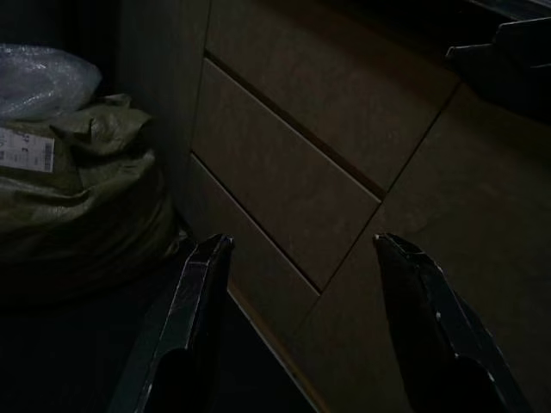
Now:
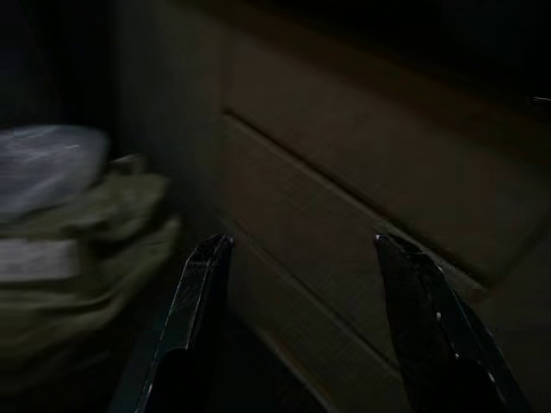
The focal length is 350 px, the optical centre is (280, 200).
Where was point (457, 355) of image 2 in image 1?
on the gripper
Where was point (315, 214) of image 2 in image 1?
[266, 145]
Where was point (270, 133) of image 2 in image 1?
[237, 71]
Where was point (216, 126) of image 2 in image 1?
[196, 67]
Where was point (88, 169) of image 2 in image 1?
[79, 93]
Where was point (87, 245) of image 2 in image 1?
[67, 149]
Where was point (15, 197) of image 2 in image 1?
[10, 103]
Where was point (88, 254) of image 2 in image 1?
[67, 156]
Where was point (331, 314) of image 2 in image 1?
[272, 240]
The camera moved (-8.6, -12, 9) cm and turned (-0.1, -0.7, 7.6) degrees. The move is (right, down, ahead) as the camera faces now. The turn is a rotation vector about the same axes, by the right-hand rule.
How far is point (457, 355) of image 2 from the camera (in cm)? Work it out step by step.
In image 1: it moves with the camera, so can't triangulate
Depth ≈ 6.6 cm
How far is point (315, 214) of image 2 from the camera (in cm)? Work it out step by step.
In image 1: (266, 145)
Lens distortion: small
With the camera's turn undone = (266, 145) rotated by (0.1, 0.7, -7.6) degrees = (263, 146)
Parallax in y = 146 − 214 = -68 px
Pixels from centre = 146 − 200 = -54 px
Depth = (focal length × move down − pixels from centre × move ahead) / parallax = (350 × (-12) − (-54) × 9) / (-68) = (-4200 − (-486)) / (-68) = -3714 / (-68) = 54.6 cm
